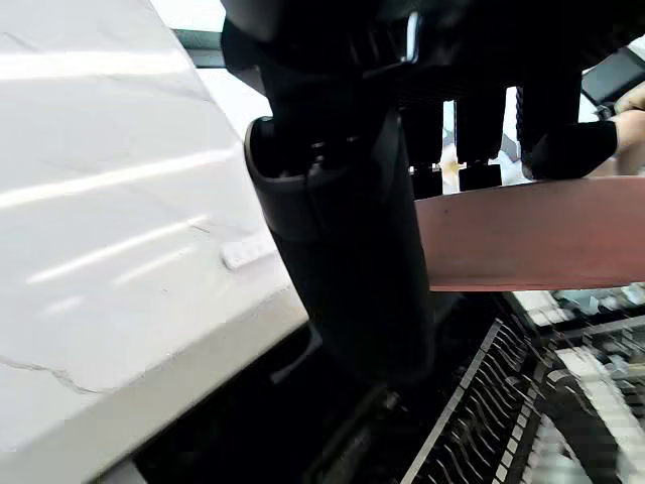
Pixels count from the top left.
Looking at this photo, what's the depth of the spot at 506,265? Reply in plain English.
Around 82 mm.
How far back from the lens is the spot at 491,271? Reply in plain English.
I'd say 84 mm.
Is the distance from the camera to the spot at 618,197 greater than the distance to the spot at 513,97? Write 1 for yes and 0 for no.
0
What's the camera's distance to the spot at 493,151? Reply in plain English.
106 mm or so.
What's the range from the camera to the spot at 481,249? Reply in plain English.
Somewhere near 85 mm.
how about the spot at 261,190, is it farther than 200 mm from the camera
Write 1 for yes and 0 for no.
0
